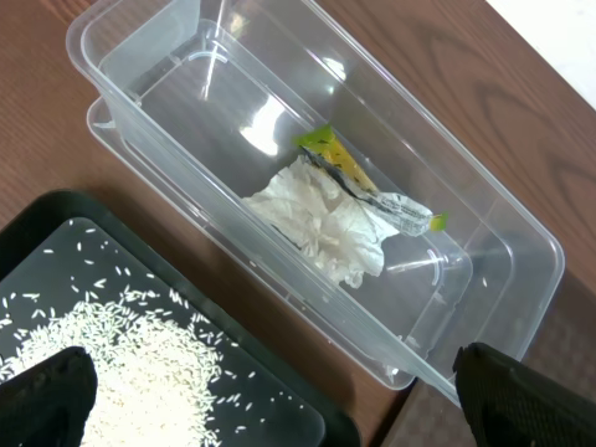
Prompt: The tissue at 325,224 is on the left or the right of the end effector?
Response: right

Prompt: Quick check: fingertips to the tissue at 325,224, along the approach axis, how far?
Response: 19.5 cm

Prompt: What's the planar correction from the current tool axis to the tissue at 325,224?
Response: right by 4.0 cm, down by 5.8 cm

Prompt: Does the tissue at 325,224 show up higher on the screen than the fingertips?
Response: yes

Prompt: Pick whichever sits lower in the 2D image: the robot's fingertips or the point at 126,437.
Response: the point at 126,437

